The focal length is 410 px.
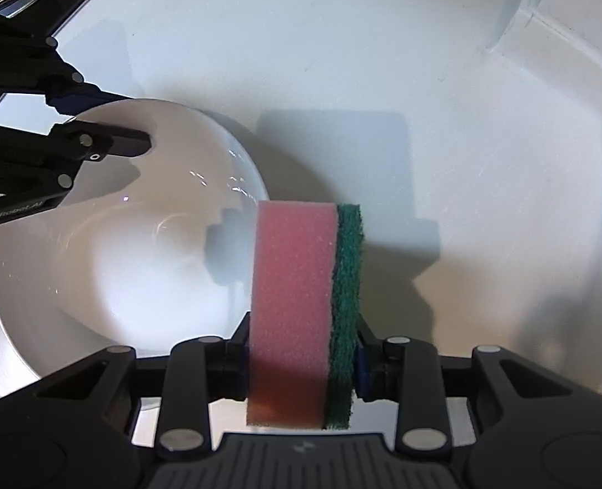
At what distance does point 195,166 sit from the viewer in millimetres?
196

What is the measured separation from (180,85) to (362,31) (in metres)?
0.143

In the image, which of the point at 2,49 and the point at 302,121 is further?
the point at 302,121

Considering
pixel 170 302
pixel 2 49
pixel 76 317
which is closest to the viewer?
pixel 2 49

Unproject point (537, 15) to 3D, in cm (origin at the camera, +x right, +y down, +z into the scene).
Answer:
(17.8, -16.9, 24.2)

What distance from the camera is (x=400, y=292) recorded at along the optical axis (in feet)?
0.787

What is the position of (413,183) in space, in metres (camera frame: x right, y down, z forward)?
(0.071, -0.038, 0.256)

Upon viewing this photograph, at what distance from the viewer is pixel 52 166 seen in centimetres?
14.9

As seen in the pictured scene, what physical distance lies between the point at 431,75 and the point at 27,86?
26.1 centimetres

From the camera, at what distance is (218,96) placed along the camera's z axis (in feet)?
0.896

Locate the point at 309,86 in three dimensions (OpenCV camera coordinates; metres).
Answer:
(0.006, -0.109, 0.275)

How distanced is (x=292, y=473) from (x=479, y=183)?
0.248 m

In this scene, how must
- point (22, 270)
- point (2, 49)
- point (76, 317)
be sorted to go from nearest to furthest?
point (2, 49) < point (22, 270) < point (76, 317)

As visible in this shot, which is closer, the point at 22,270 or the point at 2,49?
the point at 2,49

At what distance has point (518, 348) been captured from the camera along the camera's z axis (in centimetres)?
22.9

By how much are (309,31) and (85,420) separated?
11.88 inches

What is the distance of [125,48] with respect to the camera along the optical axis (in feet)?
0.942

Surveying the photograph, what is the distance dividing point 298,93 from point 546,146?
186 millimetres

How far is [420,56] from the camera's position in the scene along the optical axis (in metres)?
0.283

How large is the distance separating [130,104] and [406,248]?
0.175 metres

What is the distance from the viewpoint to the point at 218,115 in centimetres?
26.9

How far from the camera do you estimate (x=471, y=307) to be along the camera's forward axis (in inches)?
9.31

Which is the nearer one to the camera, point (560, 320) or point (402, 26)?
point (560, 320)
